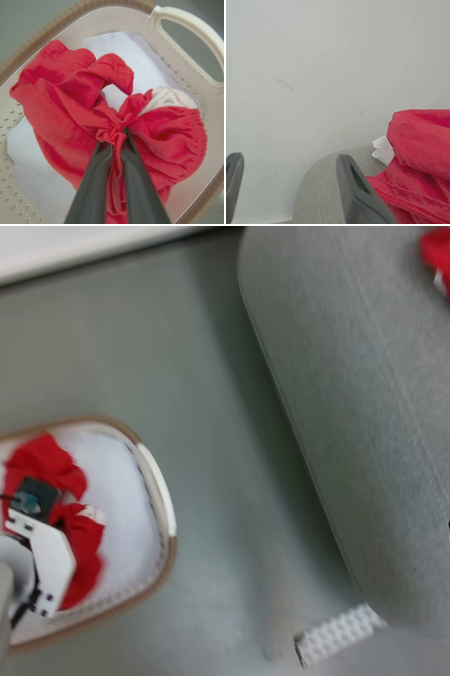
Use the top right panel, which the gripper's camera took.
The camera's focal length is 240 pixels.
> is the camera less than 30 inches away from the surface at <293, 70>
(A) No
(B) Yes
(B) Yes
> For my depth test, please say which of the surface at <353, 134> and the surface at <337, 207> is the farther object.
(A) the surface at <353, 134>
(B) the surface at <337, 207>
(A) the surface at <353, 134>
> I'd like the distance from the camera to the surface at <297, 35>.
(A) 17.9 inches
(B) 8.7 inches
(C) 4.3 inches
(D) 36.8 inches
(A) 17.9 inches
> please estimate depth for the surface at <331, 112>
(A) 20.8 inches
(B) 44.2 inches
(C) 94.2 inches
(A) 20.8 inches
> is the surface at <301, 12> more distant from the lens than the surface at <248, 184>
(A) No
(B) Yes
(A) No
